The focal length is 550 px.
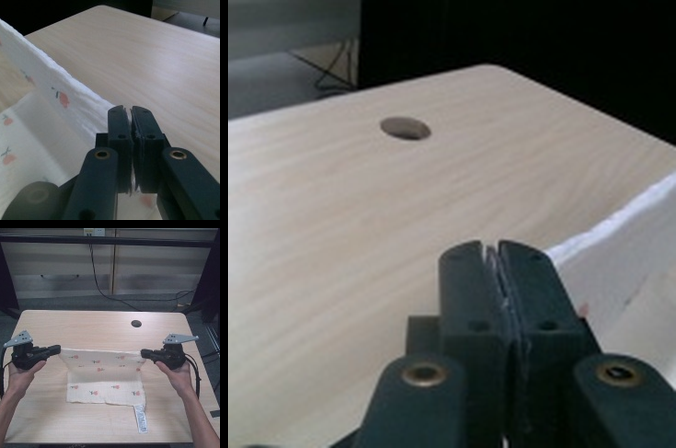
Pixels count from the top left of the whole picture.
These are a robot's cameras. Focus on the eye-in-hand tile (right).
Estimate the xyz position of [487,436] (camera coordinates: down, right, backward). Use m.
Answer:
(0.031, 0.005, -0.078)

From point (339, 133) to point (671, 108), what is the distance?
788 mm

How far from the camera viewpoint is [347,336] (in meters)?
0.300

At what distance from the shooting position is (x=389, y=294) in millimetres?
335

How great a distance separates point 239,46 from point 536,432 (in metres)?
1.742

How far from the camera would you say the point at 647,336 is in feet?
1.143

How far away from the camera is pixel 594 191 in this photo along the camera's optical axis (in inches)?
19.47

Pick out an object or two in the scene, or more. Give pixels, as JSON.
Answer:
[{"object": "cloth", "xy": [657, 221]}]

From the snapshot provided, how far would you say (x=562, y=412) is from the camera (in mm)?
76

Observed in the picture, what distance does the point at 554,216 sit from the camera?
447 millimetres

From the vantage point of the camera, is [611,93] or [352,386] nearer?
[352,386]

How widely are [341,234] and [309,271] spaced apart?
46 mm

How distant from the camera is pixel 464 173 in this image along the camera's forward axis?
47.5cm

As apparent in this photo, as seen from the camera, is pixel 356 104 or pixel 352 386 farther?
pixel 356 104

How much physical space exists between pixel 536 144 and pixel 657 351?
0.888ft

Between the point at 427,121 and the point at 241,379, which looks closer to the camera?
the point at 241,379

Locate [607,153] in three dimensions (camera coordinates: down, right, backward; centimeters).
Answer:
(-7.1, 15.9, -56.7)

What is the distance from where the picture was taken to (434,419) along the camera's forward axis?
0.203 ft
